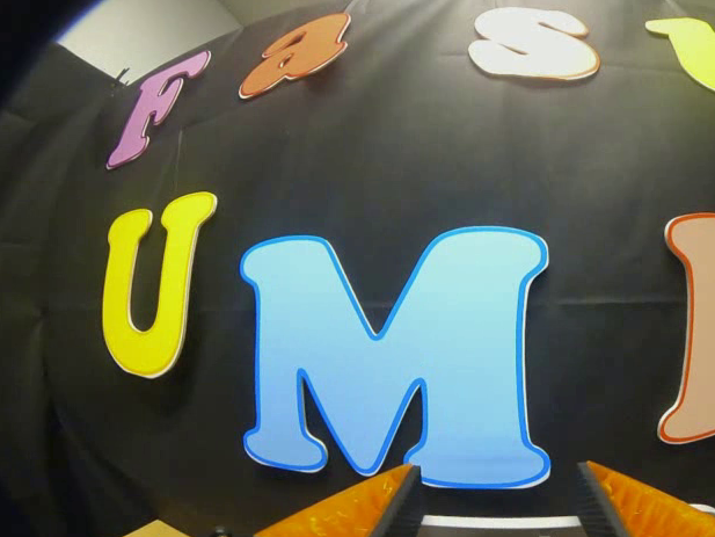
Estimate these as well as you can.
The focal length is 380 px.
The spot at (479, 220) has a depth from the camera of thirty-six centimetres.
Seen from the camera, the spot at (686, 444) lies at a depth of twenty-four centimetres.
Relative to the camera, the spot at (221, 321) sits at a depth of forty-five centimetres.
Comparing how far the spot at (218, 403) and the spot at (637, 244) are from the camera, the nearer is the spot at (637, 244).
